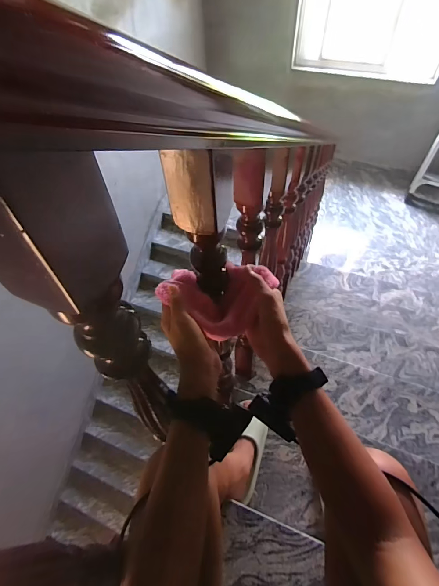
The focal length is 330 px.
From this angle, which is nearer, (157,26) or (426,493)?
(426,493)

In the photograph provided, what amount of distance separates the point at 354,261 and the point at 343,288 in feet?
3.622

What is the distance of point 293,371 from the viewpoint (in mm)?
400

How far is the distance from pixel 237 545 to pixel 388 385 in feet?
2.300

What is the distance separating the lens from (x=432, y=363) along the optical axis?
3.991ft

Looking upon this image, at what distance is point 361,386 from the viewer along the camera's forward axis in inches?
41.36

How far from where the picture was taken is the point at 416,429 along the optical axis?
0.959m

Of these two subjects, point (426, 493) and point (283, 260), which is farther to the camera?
point (283, 260)

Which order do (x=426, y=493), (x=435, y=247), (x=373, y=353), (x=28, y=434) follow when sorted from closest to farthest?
(x=426, y=493)
(x=373, y=353)
(x=28, y=434)
(x=435, y=247)

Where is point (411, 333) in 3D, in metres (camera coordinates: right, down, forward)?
(0.843, 0.178, 1.434)

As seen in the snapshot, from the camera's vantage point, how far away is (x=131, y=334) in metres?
0.266

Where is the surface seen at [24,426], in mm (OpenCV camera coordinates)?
(-1224, 835, 2047)

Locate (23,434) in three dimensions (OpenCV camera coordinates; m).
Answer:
(-1.229, 0.890, 2.052)

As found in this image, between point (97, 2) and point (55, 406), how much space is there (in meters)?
2.507

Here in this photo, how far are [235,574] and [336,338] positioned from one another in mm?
895

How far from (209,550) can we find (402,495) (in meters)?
0.224

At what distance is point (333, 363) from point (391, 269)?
3.758 ft

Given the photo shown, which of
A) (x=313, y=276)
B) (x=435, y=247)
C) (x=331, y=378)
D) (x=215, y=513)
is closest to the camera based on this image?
(x=215, y=513)

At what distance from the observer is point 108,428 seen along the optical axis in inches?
98.33

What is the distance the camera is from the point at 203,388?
38.5 centimetres

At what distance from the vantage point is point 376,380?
1.066 meters

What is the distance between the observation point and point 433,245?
246.1cm

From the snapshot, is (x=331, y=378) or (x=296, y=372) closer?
(x=296, y=372)
